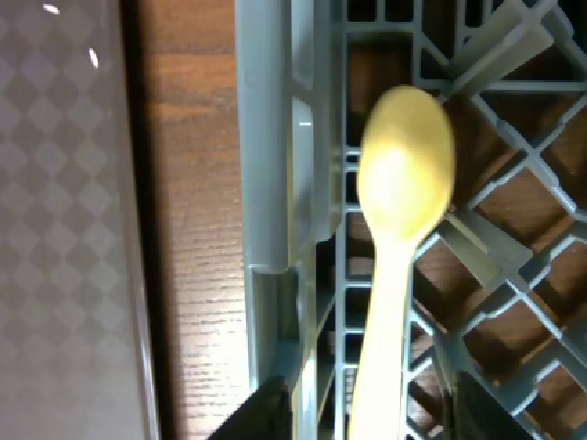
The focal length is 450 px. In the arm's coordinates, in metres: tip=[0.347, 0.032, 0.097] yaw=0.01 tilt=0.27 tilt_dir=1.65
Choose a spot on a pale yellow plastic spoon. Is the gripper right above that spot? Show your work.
Pale yellow plastic spoon: pixel (407, 161)
Going straight down, the gripper lands at: (366, 305)
Error right in the picture ~ 0.014 m
Error up in the picture ~ 0.054 m
Picture right, in the arm's axes = (cos(yaw), sin(yaw)) = (cos(0.01), sin(0.01)) = (1.000, 0.010)
Picture up, in the arm's axes = (-sin(yaw), cos(yaw)) = (-0.010, 1.000)
Move = error right * picture right + error up * picture up = 0.014 * (1.000, 0.010) + 0.054 * (-0.010, 1.000) = (0.013, 0.054) m
Target = tip + move = (0.347, 0.032) + (0.013, 0.054) = (0.360, 0.086) m
Length of the move = sqrt(0.013**2 + 0.054**2) = 0.056 m
Lined up (within 0.02 m)? 0.056 >= 0.02, so no
